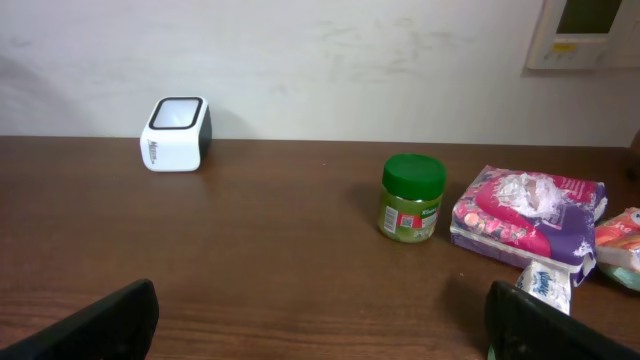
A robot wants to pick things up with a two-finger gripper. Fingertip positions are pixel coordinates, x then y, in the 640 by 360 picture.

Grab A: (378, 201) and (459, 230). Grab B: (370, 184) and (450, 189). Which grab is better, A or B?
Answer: B

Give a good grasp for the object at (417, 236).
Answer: [[373, 184], [452, 197]]

